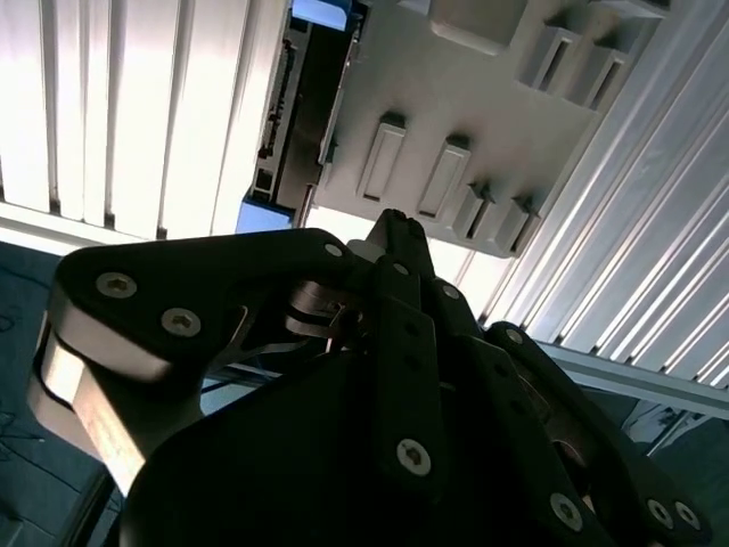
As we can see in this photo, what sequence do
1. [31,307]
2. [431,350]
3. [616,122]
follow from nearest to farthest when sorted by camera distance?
[431,350], [616,122], [31,307]

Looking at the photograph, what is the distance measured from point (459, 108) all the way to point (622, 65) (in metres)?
0.098

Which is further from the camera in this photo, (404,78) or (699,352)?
(699,352)

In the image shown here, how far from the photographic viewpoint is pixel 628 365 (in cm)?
43.4

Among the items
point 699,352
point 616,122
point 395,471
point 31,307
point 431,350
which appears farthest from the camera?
point 31,307

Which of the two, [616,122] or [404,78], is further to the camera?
[616,122]

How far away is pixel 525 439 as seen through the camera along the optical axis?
0.077 meters

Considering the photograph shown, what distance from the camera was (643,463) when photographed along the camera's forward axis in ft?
0.300

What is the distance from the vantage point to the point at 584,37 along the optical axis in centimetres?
27.6

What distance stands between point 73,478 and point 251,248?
7.202ft

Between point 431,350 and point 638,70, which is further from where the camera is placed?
point 638,70

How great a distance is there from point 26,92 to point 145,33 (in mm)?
94

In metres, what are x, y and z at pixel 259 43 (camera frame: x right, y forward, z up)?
(-0.066, 0.283, 0.144)

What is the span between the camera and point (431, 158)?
315 mm

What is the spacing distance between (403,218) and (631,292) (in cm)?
31.8

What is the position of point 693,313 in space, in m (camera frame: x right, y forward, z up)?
(0.296, 0.401, -0.039)

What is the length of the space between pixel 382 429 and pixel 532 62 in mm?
279

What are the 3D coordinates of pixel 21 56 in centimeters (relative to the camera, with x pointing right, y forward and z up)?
(-21.8, 28.4, 13.7)

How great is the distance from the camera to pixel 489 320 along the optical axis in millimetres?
403

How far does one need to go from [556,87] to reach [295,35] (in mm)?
213

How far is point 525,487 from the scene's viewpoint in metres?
0.067

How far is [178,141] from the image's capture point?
1.034 ft

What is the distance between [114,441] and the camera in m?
0.072
